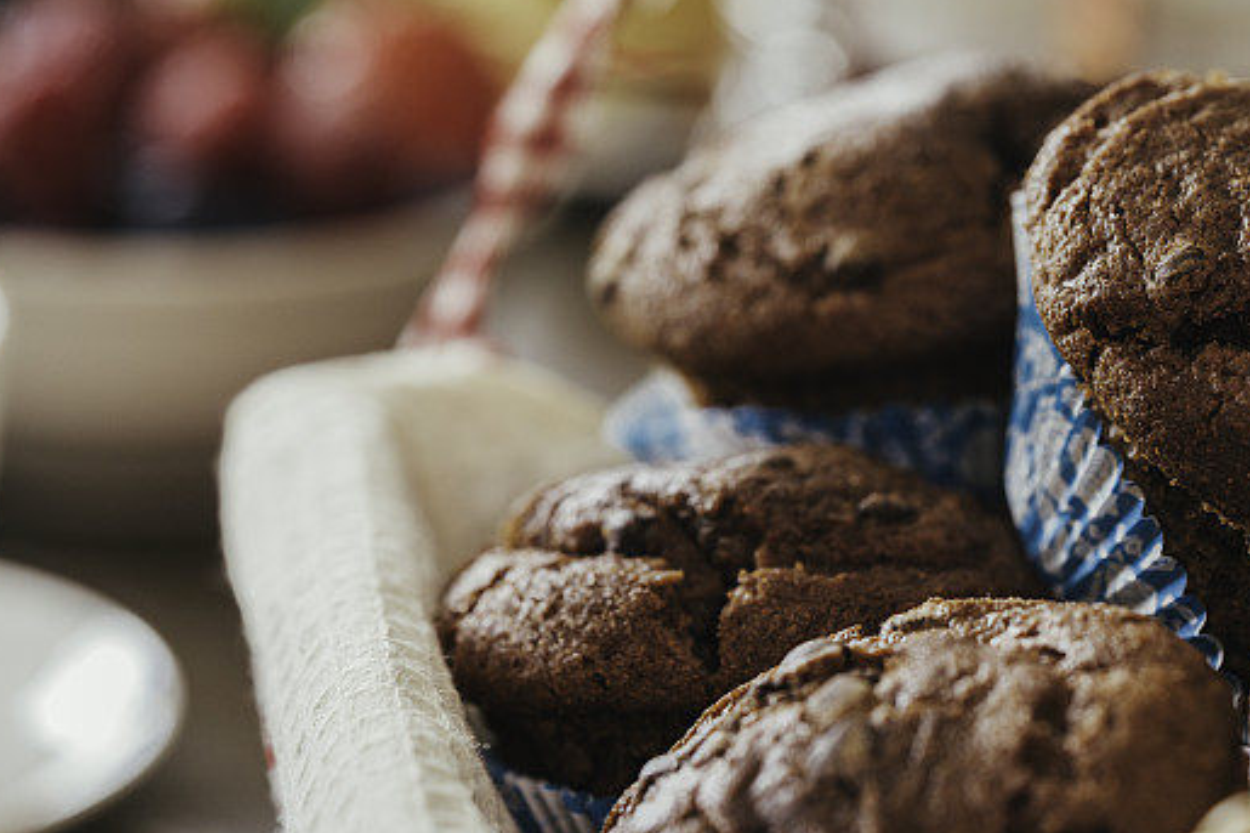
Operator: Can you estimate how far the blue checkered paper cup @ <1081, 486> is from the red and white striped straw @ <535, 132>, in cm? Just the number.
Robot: 12.5
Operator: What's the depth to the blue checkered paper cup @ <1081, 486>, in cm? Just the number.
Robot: 33.1
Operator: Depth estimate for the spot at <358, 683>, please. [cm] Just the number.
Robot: 30.6
